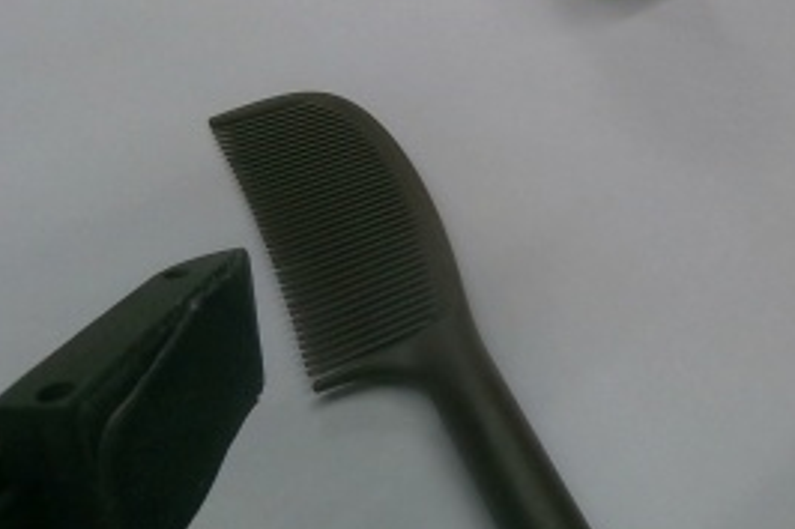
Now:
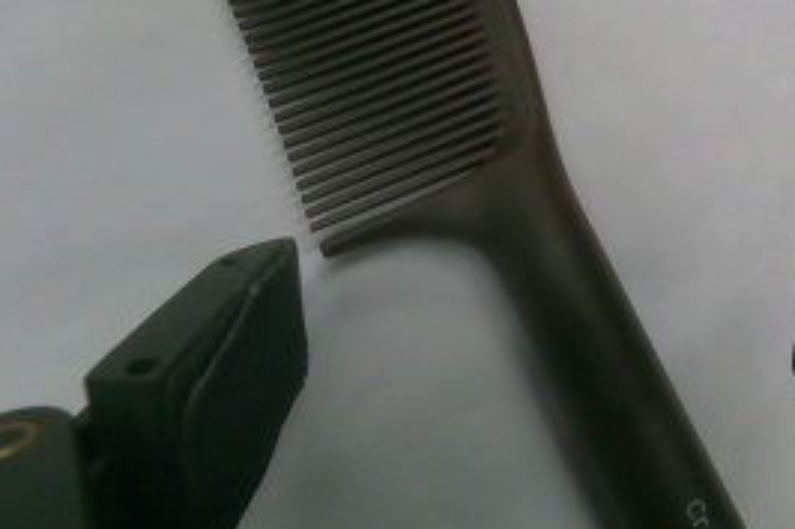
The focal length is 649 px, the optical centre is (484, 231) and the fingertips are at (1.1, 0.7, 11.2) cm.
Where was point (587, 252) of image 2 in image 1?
[495, 385]
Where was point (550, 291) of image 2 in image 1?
[465, 406]
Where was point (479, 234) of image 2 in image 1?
[421, 375]
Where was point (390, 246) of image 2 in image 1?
[364, 390]
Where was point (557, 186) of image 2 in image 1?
[473, 345]
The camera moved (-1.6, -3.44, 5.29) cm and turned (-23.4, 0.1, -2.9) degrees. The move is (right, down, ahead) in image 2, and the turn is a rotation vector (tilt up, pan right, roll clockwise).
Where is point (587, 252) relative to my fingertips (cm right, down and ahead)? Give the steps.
Same point in image 1: (495, 385)
Lens distortion: small
With the camera's turn undone = (495, 385) rotated by (23.4, -0.1, 2.9) degrees = (493, 116)
Shift in y = 116 - 252 = -136 px
Pixels from centre = 116 - 231 = -115 px
Depth = (focal length · move down - pixels from centre · move ahead) / shift = (649 · (-3.44) - (-115) · 5.29) / (-136) = (-2232.56 - (-608.35)) / (-136) = -1624.21 / (-136) = 11.9 cm
Right of the camera = (x - centre x) · depth / focal length = (587 - 484) · 11.9 / 649 = 1.9 cm
Down from the camera = (y - centre y) · depth / focal length = (252 - 231) · 11.9 / 649 = 0.4 cm
From the fingertips = (right, down, depth) - fingertips = (1.9, 0.4, 11.9) - (1.1, 0.7, 11.2) = (0.8, -0.3, 0.7) cm
Would the fingertips close on that exact spot? maybe
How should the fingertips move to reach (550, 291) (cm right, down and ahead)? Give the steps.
Same point in image 1: (465, 406)
Lens distortion: small
With the camera's turn undone = (465, 406) rotated by (23.4, -0.1, 2.9) degrees = (462, 135)
Shift in y = 135 - 291 = -156 px
Pixels from centre = 135 - 231 = -96 px
Depth = (focal length · move down - pixels from centre · move ahead) / shift = (649 · (-3.44) - (-96) · 5.29) / (-156) = (-2232.56 - (-507.84)) / (-156) = -1724.72 / (-156) = 11.1 cm
Right of the camera = (x - centre x) · depth / focal length = (550 - 484) · 11.1 / 649 = 1.1 cm
Down from the camera = (y - centre y) · depth / focal length = (291 - 231) · 11.1 / 649 = 1.0 cm
From the fingertips = (right, down, depth) - fingertips = (1.1, 1.0, 11.1) - (1.1, 0.7, 11.2) = (0.0, 0.3, -0.1) cm
Would the fingertips close on that exact spot? yes
